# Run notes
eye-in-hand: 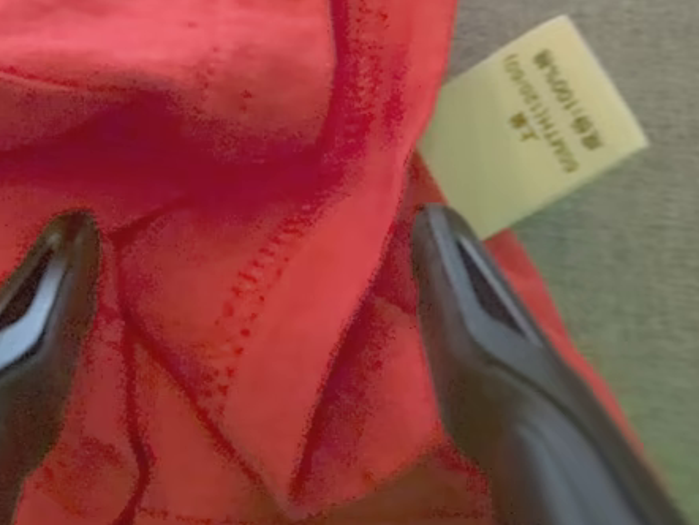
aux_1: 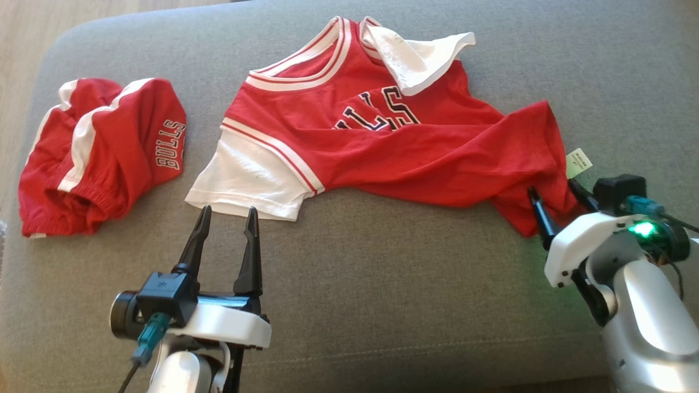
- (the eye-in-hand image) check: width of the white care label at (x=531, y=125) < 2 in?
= Yes
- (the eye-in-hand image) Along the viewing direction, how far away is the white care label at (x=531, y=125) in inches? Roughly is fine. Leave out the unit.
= 5
